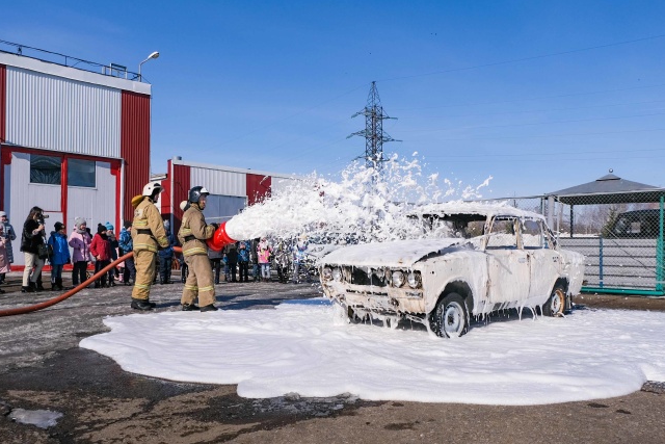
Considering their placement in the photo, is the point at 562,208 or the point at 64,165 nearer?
the point at 562,208

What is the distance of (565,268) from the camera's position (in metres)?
9.10

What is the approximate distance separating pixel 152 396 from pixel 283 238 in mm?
5478

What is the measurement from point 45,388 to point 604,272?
12736mm

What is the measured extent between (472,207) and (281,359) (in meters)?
3.97

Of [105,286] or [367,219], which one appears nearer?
[367,219]

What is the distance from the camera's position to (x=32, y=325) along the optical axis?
7924mm

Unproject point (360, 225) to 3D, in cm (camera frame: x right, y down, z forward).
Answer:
(44, 5, 928)

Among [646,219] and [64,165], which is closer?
[646,219]

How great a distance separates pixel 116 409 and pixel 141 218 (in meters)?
5.44

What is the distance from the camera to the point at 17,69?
2091 centimetres

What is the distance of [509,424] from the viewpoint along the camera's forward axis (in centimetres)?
383

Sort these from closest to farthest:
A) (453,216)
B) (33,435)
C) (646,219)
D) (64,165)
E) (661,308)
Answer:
(33,435) → (453,216) → (661,308) → (646,219) → (64,165)

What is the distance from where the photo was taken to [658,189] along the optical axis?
42.5 feet

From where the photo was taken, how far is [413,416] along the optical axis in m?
3.98

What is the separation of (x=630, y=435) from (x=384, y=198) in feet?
19.9

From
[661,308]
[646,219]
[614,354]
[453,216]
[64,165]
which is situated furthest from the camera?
[64,165]

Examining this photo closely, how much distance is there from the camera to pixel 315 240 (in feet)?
32.7

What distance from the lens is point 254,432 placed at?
12.0ft

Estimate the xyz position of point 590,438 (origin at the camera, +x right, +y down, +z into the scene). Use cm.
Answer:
(159, 134, 360)

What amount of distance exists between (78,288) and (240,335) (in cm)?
437

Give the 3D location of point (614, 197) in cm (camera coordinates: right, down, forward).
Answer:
(683, -59, 1435)

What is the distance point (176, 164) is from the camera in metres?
26.1
